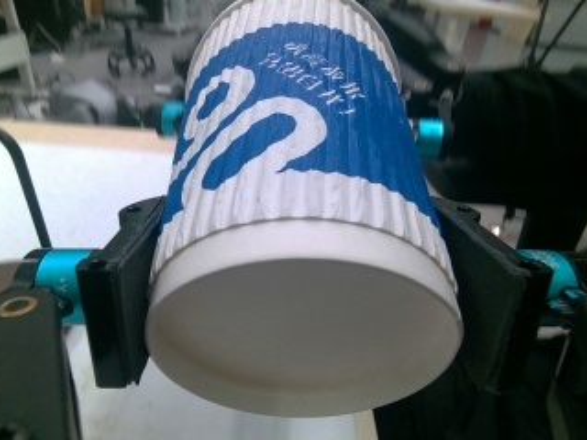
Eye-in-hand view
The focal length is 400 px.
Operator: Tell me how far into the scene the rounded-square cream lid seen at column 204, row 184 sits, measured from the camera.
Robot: no rounded-square cream lid in view
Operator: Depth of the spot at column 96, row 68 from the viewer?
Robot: 298.7 cm
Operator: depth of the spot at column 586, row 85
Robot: 33.7 cm
